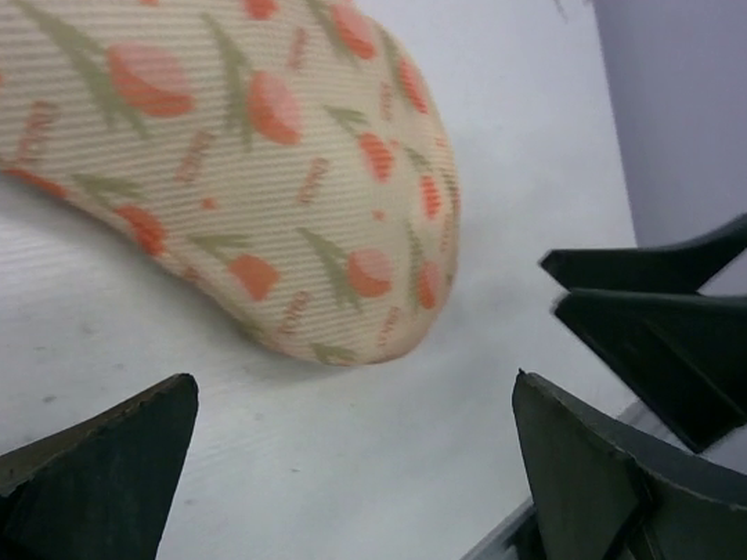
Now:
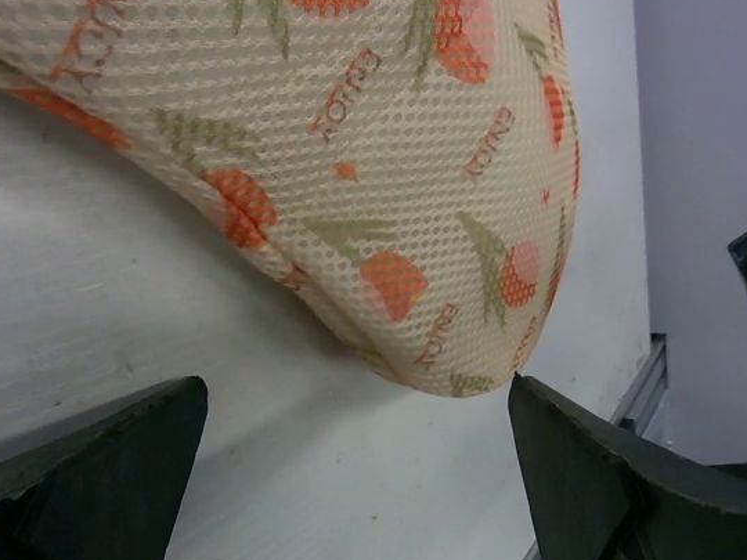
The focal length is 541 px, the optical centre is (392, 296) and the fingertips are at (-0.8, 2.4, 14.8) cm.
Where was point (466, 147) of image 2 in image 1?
[295, 184]
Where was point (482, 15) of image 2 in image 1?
[288, 105]
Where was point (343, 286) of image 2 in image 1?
[217, 277]
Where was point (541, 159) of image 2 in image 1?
[366, 190]
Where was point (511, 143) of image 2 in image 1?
[331, 180]
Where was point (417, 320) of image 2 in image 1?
[274, 301]
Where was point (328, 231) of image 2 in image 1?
[202, 242]
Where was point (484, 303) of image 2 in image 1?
[335, 293]
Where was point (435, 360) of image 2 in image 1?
[293, 330]
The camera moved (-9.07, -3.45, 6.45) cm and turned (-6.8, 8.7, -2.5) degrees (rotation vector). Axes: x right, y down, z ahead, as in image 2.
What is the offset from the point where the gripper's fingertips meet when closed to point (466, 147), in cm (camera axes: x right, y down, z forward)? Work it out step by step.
Match in image 1: (295, 184)
Lens distortion: small
With the camera's turn undone = (295, 184) rotated by (6.8, -8.7, 2.5) degrees = (209, 102)
Disparity in x = 209 − 466 = -257 px
Pixels from centre = 209 − 392 = -183 px
Depth = (focal length × move right − pixels from centre × move ahead) ÷ disparity = (541 × (-9.07) − (-183) × 6.45) ÷ (-257) = (-4906.87 − (-1180.35)) ÷ (-257) = -3726.52 ÷ (-257) = 14.5 cm
Right of the camera = (x − centre x) × depth ÷ focal length = (466 − 392) × 14.5 ÷ 541 = 2.0 cm
Down from the camera = (y − centre y) × depth ÷ focal length = (147 − 296) × 14.5 ÷ 541 = -4.0 cm
Offset = (right, down, depth) − fingertips = (2.0, -4.0, 14.5) − (-0.8, 2.4, 14.8) = (2.8, -6.4, -0.3) cm
Between the fingers? no
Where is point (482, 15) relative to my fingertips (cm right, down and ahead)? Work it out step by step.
Match in image 1: (288, 105)
Lens distortion: small
With the camera's turn undone = (288, 105) rotated by (6.8, -8.7, 2.5) degrees = (202, 12)
Disparity in x = 202 − 482 = -280 px
Pixels from centre = 202 − 392 = -190 px
Depth = (focal length × move right − pixels from centre × move ahead) ÷ disparity = (541 × (-9.07) − (-190) × 6.45) ÷ (-280) = (-4906.87 − (-1225.5)) ÷ (-280) = -3681.37 ÷ (-280) = 13.1 cm
Right of the camera = (x − centre x) × depth ÷ focal length = (482 − 392) × 13.1 ÷ 541 = 2.2 cm
Down from the camera = (y − centre y) × depth ÷ focal length = (15 − 296) × 13.1 ÷ 541 = -6.8 cm
Offset = (right, down, depth) − fingertips = (2.2, -6.8, 13.1) − (-0.8, 2.4, 14.8) = (3.0, -9.2, -1.7) cm
Between the fingers? no
